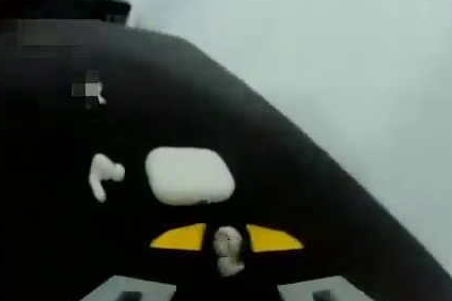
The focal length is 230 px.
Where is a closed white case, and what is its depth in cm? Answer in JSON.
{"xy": [189, 175], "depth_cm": 13.9}
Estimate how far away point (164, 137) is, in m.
0.191
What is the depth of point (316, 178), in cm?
24.2
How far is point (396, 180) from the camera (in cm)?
25.2
